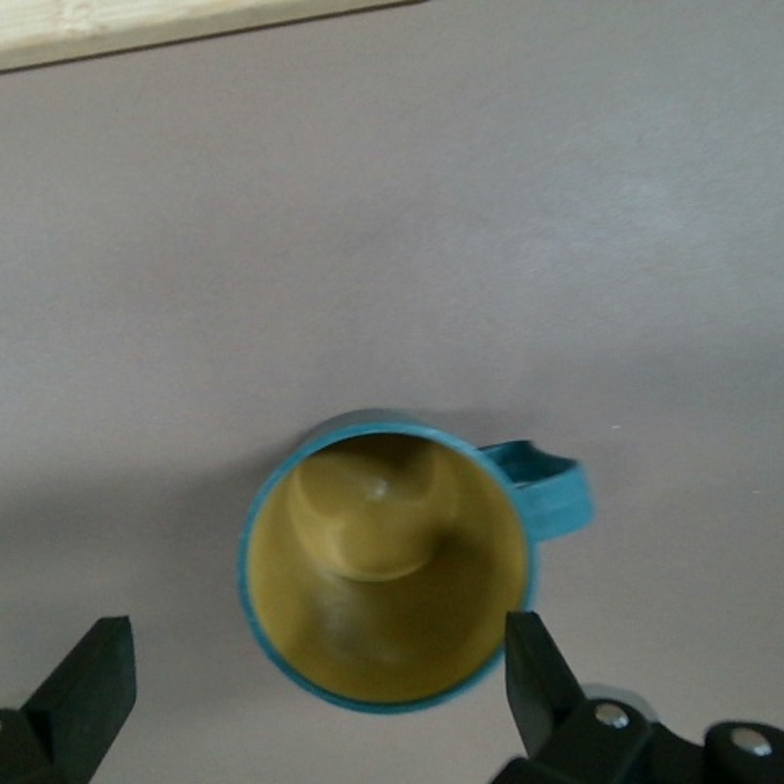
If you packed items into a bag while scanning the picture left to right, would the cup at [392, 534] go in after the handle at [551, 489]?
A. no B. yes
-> A
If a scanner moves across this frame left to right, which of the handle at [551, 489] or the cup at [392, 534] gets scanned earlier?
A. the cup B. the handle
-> A
